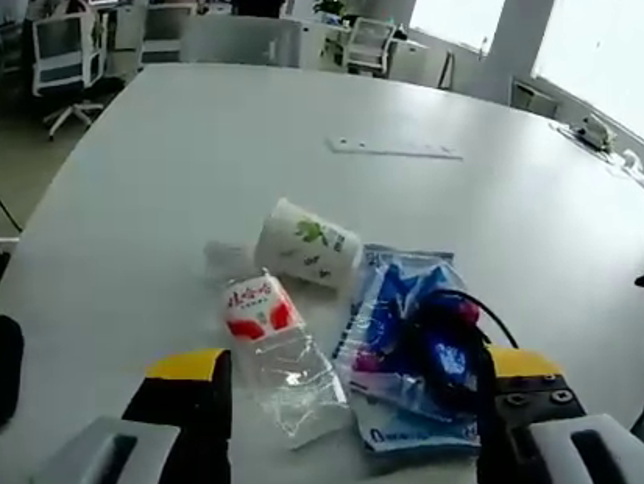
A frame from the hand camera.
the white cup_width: 5.5 cm
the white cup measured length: 8.4 cm
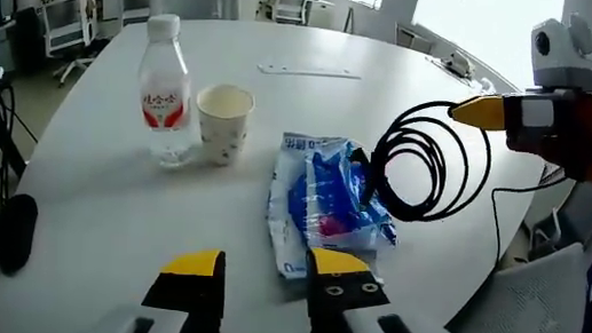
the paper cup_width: 4.9 cm
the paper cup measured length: 9.9 cm
